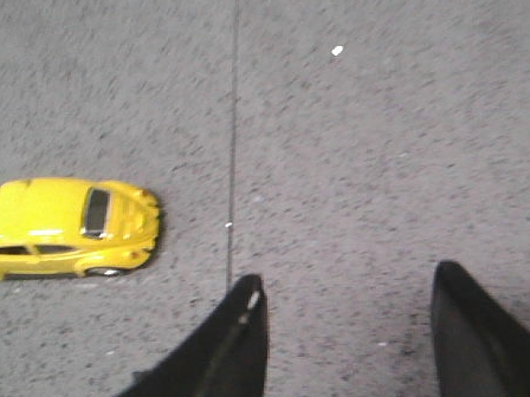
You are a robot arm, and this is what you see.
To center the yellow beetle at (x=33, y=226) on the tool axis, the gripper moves 14.7 cm left and 5.6 cm down.
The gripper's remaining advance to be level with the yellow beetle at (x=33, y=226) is 14.3 cm.
